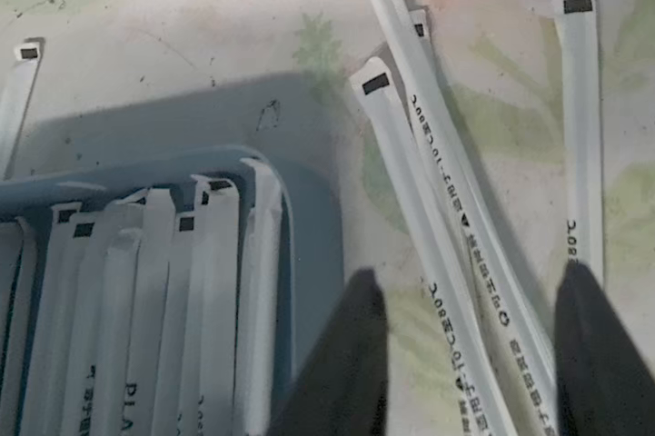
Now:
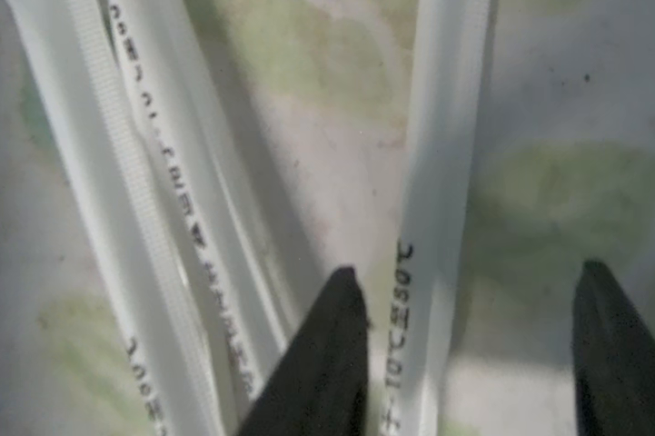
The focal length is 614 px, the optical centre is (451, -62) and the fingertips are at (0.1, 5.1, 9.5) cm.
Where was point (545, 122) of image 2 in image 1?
[638, 150]
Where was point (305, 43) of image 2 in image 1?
[507, 124]
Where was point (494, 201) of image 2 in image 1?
[616, 198]
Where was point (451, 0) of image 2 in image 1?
[580, 90]
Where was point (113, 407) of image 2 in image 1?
[414, 355]
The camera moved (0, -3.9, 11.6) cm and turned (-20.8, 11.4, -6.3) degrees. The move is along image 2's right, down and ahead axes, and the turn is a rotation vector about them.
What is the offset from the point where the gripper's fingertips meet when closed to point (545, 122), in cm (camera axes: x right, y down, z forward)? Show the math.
Match in image 1: (638, 150)
Lens distortion: small
With the camera's turn undone = (638, 150) rotated by (20.8, -11.4, 6.3) degrees = (493, -73)
Parallax in y = -73 - 122 = -195 px
Pixels from centre = -73 - (-62) = -11 px
Depth = (focal length * move down - pixels from centre * move ahead) / parallax = (614 * (-3.9) - (-11) * 11.6) / (-195) = (-2394.6 - (-127.6)) / (-195) = -2267 / (-195) = 11.6 cm
Right of the camera: about 1.8 cm
Down from the camera: about 3.2 cm
From the fingertips = (right, down, depth) - fingertips = (1.8, 3.2, 11.6) - (0.1, 5.1, 9.5) = (1.7, -1.9, 2.1) cm
If I closed now, would that point be between the fingertips? no
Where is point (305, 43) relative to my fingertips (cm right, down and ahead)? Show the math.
Match in image 1: (507, 124)
Lens distortion: small, but non-square pixels can throw off triangulation
Depth by eye: about 11.5 cm
Right of the camera: about -2.7 cm
Down from the camera: about 1.8 cm
From the fingertips = (right, down, depth) - fingertips = (-2.7, 1.8, 11.5) - (0.1, 5.1, 9.5) = (-2.8, -3.3, 2.0) cm
If I closed now, would that point be between the fingertips? no
